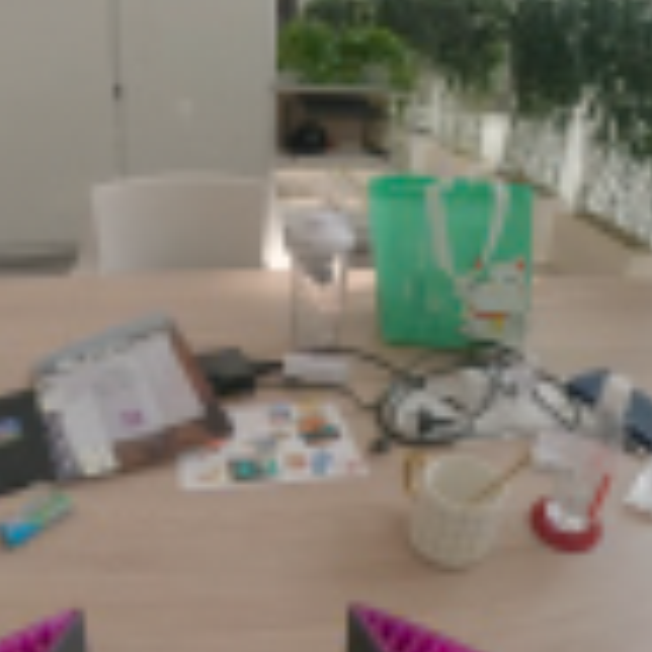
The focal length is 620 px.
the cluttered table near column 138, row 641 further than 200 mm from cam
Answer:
Yes.
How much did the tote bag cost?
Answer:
Can't tell from the photo
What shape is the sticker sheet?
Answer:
Roughly rectangular
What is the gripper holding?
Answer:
Nothing
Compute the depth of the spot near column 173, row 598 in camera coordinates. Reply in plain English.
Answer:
The depth is 495 mm.
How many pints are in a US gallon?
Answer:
There are 8 pints in a US gallon.
